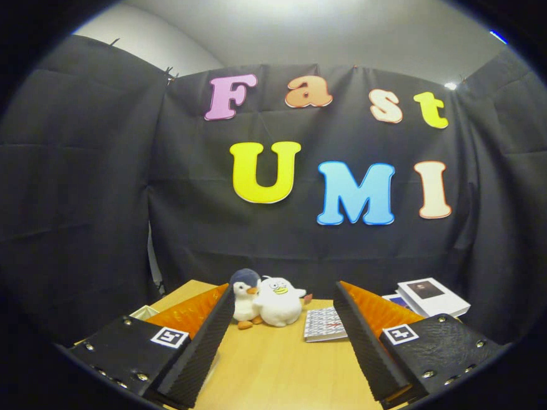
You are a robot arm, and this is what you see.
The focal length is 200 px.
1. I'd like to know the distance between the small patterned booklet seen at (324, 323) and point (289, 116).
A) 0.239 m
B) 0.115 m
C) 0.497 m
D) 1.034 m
D) 1.034 m
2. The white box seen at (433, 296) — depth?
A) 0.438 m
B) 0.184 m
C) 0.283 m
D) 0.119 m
A) 0.438 m
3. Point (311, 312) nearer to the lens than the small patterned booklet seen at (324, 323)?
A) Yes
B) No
B) No
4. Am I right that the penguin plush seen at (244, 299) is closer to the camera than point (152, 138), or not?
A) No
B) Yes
B) Yes
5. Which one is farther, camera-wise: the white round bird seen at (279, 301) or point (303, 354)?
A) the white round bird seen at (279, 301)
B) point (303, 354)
A) the white round bird seen at (279, 301)
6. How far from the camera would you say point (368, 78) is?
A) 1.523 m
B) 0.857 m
B) 0.857 m
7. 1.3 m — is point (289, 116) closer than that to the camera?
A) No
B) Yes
B) Yes
